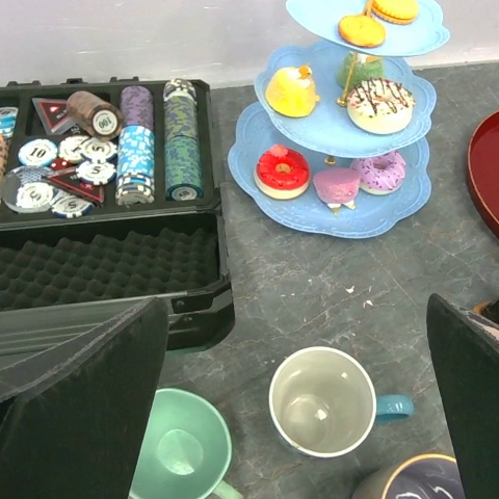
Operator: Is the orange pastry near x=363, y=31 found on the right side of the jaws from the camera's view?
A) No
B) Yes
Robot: B) Yes
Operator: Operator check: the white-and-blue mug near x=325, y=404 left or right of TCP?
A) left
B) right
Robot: B) right
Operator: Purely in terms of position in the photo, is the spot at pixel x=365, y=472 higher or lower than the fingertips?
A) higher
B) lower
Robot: B) lower
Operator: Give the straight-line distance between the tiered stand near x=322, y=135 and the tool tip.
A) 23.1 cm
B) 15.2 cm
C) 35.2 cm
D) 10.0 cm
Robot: C) 35.2 cm
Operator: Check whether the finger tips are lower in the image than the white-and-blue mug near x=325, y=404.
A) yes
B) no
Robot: B) no
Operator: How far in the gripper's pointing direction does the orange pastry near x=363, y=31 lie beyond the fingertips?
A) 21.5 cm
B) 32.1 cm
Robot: B) 32.1 cm
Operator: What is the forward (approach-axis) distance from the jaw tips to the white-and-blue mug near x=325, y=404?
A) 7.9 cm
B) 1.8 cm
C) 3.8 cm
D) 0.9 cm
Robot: A) 7.9 cm
